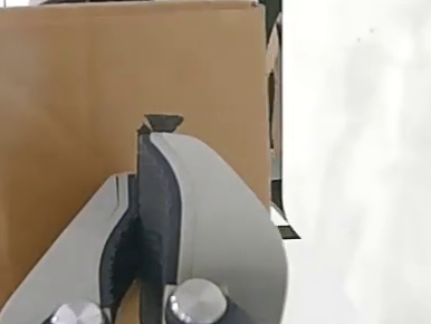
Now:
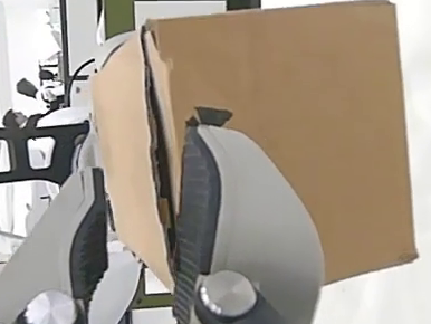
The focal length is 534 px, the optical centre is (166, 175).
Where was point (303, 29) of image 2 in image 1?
moved
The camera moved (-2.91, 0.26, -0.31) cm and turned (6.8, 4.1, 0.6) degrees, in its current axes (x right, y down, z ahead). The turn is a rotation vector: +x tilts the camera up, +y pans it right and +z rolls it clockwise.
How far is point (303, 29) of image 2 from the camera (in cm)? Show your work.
In image 1: it moved, so can't triangulate
Depth by eye ≈ 15.5 cm
